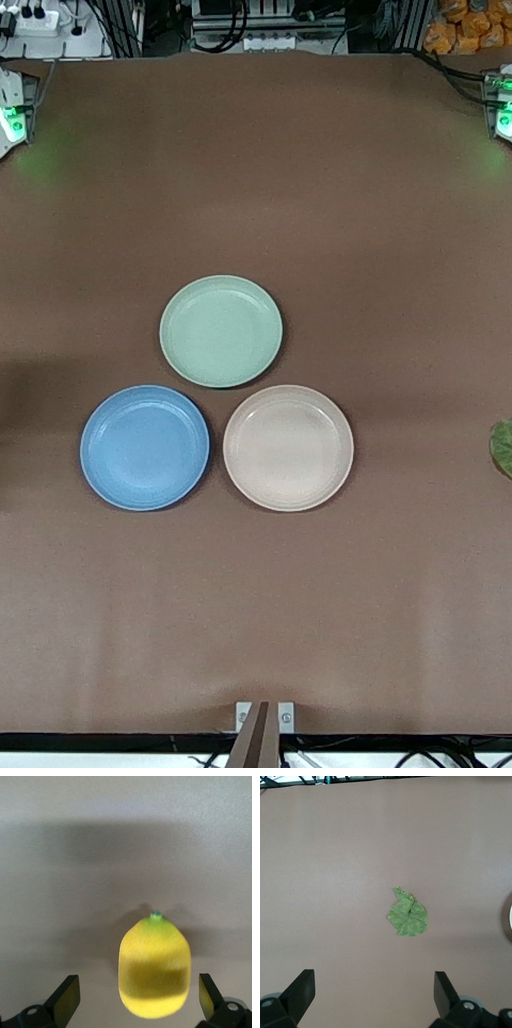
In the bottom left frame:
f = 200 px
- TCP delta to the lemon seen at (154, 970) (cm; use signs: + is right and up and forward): 1.2, 1.5, -2.1
